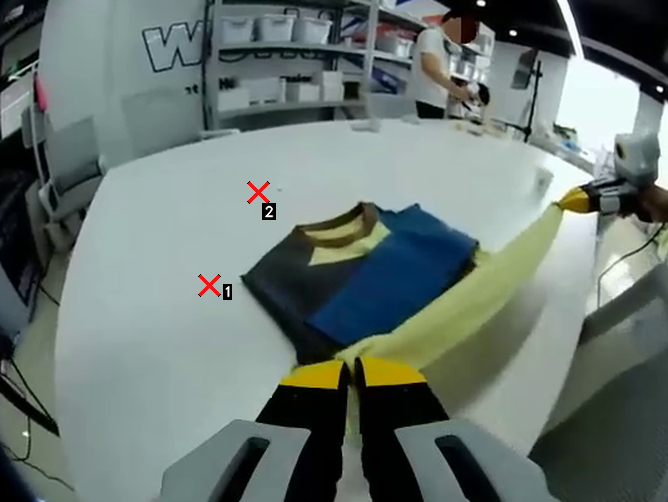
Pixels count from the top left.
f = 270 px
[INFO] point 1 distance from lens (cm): 32.2
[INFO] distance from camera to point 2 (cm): 53.4
